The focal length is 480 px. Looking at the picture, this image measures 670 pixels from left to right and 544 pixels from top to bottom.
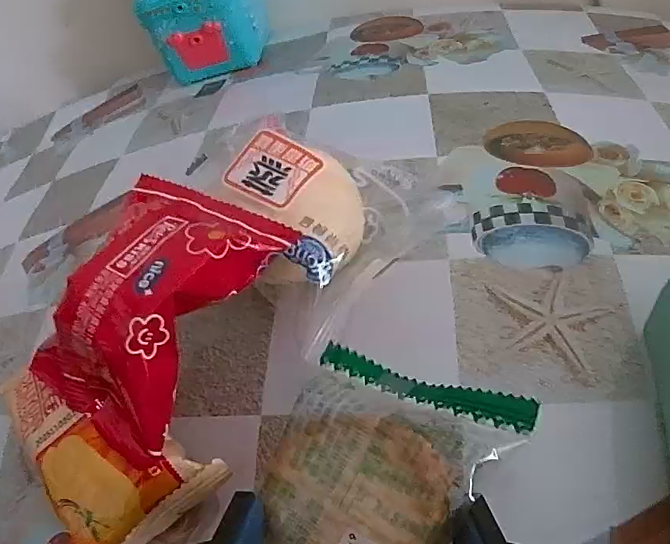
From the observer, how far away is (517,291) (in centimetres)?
16.4

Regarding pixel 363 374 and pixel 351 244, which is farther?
pixel 351 244

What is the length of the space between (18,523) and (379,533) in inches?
6.20

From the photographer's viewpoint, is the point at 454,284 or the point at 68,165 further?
the point at 68,165

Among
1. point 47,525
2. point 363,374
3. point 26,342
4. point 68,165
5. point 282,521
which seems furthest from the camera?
point 68,165

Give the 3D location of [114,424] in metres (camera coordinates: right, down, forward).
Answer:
(-0.067, 0.043, 0.128)

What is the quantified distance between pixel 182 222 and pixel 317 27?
11.27 inches

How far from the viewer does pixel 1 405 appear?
18.9 centimetres

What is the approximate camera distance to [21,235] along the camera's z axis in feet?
0.910

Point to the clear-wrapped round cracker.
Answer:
(367, 482)

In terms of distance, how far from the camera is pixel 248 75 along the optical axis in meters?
0.326

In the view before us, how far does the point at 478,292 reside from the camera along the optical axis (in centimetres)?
16.7

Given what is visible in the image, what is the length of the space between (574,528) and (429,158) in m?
0.168

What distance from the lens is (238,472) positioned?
0.144 m

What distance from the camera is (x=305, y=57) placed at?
0.323 meters

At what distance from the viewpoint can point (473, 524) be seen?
8.9 cm

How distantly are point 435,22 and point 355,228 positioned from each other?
247 millimetres

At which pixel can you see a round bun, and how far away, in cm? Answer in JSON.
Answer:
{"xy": [313, 194], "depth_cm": 15.9}

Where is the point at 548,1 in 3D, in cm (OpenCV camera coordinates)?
(16.8, -23.6, 32.5)
